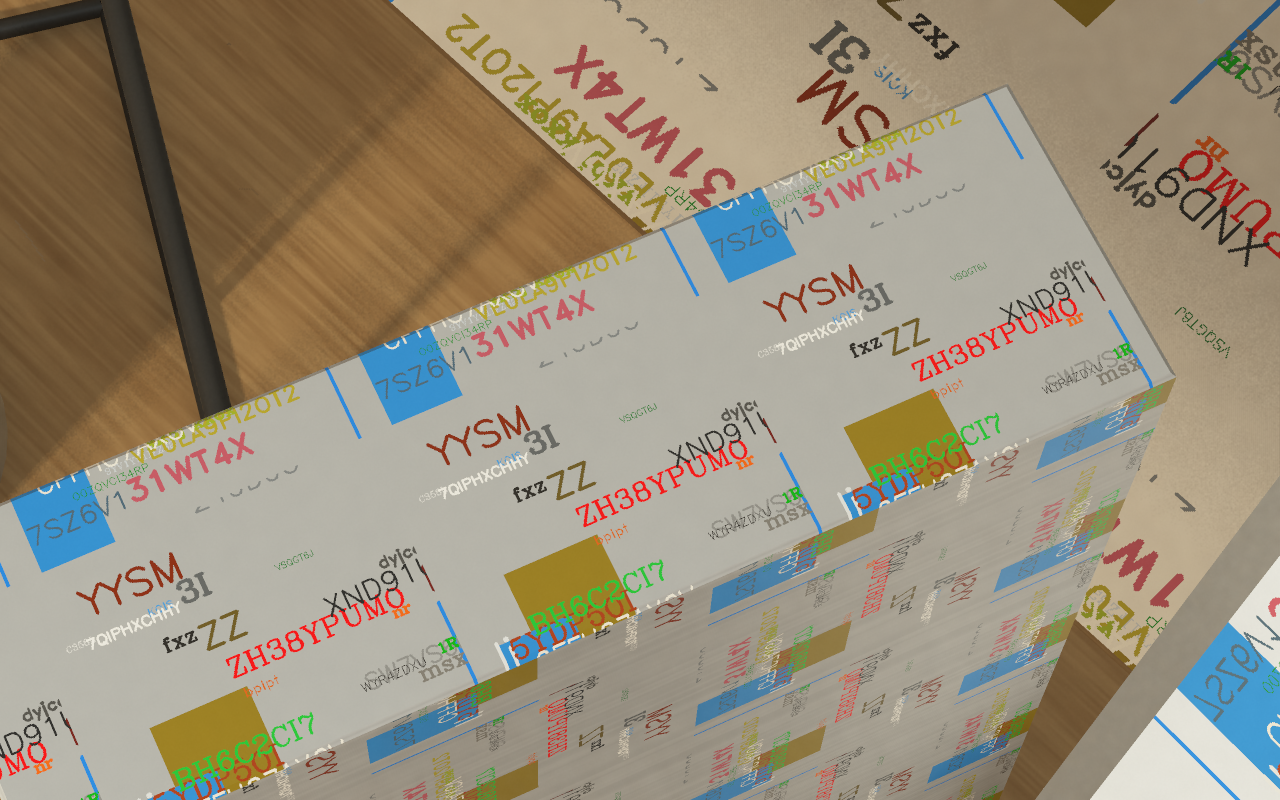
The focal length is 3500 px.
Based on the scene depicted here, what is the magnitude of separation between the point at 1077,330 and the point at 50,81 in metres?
0.403

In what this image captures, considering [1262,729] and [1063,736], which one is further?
[1063,736]

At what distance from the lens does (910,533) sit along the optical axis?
554mm

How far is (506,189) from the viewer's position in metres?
0.871

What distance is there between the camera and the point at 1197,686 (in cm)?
67.2

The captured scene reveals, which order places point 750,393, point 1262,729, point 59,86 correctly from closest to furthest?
point 750,393 < point 1262,729 < point 59,86

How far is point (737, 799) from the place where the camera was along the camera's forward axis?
2.148 ft

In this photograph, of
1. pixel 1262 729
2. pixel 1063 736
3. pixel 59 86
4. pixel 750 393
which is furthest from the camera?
pixel 59 86

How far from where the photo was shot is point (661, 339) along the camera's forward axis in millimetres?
544

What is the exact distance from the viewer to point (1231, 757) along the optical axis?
674 millimetres

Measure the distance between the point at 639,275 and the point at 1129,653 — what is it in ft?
3.729

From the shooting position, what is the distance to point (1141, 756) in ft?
2.271

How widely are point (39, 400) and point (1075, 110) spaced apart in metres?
0.999

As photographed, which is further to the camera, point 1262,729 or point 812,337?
point 1262,729

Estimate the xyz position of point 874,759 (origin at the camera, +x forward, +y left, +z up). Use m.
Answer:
(0.675, -0.045, -0.069)

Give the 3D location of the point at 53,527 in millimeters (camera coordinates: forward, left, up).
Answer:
(530, 89, -19)

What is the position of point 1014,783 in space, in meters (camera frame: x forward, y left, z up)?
(0.814, -0.087, -0.089)

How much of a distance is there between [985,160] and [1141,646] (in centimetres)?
112.2

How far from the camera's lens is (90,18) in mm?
883

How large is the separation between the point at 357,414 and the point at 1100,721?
8.56 inches

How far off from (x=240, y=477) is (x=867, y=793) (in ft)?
0.678

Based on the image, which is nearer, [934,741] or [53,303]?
[934,741]

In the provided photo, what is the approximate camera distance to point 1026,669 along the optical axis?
2.188 ft
